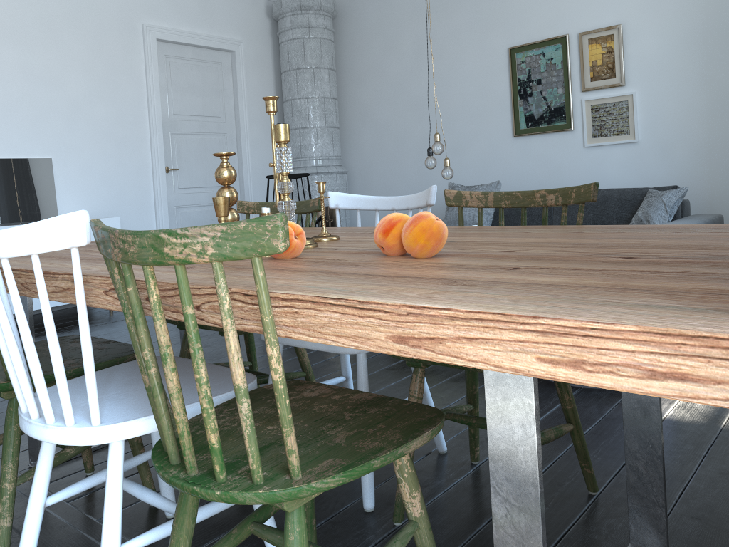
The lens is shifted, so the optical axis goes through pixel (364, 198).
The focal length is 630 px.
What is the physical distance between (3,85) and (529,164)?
173 inches

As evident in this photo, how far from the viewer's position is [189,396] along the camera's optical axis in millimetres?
1299

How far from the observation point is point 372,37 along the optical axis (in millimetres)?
6749

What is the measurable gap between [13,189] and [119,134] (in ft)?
3.38

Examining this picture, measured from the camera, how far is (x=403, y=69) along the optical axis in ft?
21.4

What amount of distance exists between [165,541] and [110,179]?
4.42m

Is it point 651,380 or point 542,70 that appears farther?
point 542,70

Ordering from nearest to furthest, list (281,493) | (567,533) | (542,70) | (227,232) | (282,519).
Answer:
(227,232) < (281,493) < (567,533) < (282,519) < (542,70)

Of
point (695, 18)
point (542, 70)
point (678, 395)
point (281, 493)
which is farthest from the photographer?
point (542, 70)

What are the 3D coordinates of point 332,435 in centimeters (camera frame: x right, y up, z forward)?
(-5, -39, 104)

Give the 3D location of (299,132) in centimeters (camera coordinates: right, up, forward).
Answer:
(-69, 70, 668)

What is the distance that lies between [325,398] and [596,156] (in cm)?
459

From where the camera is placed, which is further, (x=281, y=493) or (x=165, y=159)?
(x=165, y=159)

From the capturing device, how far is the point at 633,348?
0.55 meters

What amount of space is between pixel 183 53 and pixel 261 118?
110 cm

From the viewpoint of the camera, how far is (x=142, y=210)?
5720 millimetres

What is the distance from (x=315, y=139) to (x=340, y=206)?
14.9 ft

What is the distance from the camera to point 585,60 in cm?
528

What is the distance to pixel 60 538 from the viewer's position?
160 cm

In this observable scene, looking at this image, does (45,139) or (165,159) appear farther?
(165,159)

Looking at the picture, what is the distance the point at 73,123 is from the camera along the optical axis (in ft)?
17.3

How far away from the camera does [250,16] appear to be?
678cm

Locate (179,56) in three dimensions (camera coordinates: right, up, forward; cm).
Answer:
(-182, 139, 614)
